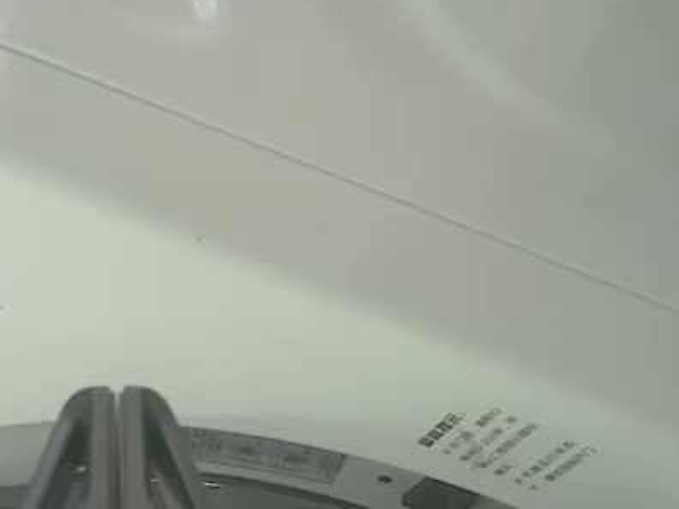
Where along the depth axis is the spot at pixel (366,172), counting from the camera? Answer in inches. It's 10.7in away.
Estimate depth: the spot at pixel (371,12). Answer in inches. Maybe 13.4in.
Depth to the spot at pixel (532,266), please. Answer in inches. Maybe 10.7in.
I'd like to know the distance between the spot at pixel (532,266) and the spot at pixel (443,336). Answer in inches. It comes to 1.6in.
